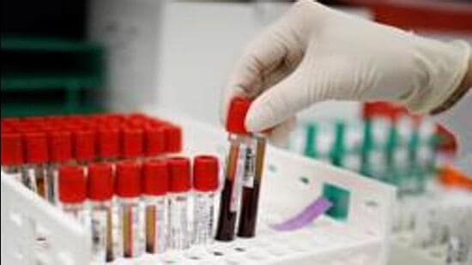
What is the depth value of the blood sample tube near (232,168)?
0.699 metres.
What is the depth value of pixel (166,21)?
0.970 metres.
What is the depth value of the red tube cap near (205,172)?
0.689 metres.
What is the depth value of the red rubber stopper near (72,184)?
0.649 metres.
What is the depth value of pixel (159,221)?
0.675 metres.
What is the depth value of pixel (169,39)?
0.976 metres.
